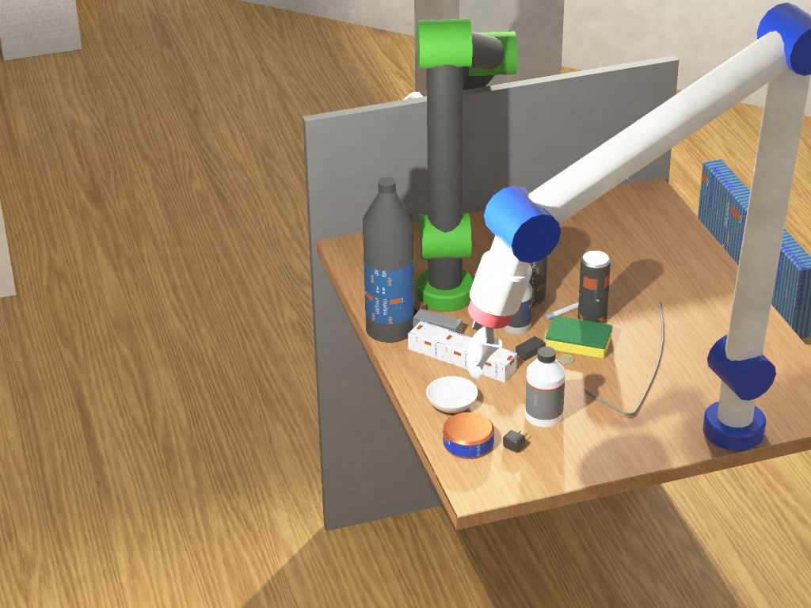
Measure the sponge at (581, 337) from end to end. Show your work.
True size ≈ 11.1 cm
Endpoints: (547, 331), (609, 342)
Apparent size = sqrt((609 - 547)^2 + (342 - 331)^2) = 63 px
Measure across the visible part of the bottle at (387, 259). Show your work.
True size ≈ 8.6 cm
Endpoints: (364, 260), (413, 259)
Apparent size = sqrt((413 - 364)^2 + (260 - 259)^2) = 49 px
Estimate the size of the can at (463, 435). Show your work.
True size ≈ 8.3 cm
Endpoints: (443, 435), (493, 435)
Apparent size = 493 - 443 = 50 px
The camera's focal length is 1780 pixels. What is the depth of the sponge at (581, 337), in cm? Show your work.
Depth = focal length * true size / apparent size = 1780 * 11.1 / 63 = 313.6 cm
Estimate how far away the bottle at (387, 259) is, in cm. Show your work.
Depth = focal length * true size / apparent size = 1780 * 8.6 / 49 = 312.4 cm
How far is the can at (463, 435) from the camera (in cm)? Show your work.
Depth = focal length * true size / apparent size = 1780 * 8.3 / 50 = 295.5 cm
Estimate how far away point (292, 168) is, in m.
5.17
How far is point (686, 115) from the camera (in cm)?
249.9
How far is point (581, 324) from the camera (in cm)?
317.7
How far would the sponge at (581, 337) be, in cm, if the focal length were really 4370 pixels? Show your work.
Depth = focal length * true size / apparent size = 4370 * 11.1 / 63 = 770.0 cm
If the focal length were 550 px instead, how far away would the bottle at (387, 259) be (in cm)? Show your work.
Depth = focal length * true size / apparent size = 550 * 8.6 / 49 = 96.5 cm
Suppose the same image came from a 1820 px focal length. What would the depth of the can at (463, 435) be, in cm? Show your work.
Depth = focal length * true size / apparent size = 1820 * 8.3 / 50 = 302.1 cm
